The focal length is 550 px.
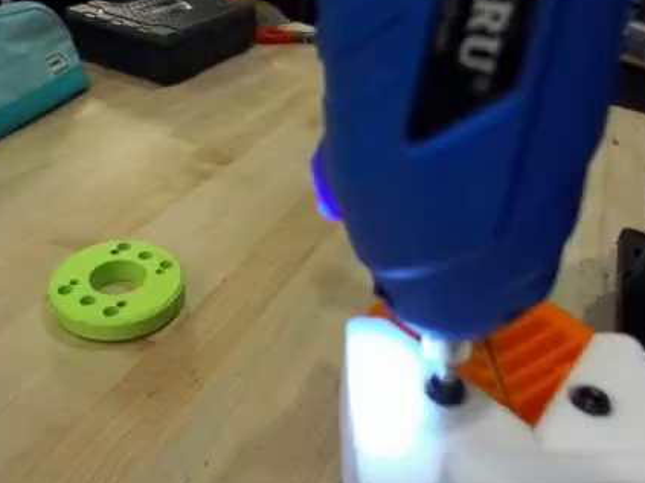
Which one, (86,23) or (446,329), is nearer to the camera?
(446,329)

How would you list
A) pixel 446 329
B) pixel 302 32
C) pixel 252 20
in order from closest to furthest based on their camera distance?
pixel 446 329
pixel 252 20
pixel 302 32

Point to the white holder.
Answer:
[510,441]

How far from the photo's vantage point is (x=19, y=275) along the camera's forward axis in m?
0.403

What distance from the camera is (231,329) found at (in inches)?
15.19

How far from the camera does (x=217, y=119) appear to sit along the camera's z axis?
0.652 metres

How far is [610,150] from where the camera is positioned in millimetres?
718

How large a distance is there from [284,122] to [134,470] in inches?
18.12

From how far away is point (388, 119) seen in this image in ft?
0.260

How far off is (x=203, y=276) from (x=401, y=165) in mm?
363

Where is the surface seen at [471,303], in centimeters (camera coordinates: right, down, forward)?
(2.6, 1.1, 9.6)

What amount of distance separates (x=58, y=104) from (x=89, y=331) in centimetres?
37.9

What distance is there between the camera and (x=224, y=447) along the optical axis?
12.28 inches

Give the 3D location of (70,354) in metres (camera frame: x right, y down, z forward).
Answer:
(-0.160, 0.072, 0.351)

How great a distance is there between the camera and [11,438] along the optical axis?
0.300m

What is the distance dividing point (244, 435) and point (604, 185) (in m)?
0.517

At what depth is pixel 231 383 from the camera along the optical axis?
349mm

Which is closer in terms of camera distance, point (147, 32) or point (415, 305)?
point (415, 305)
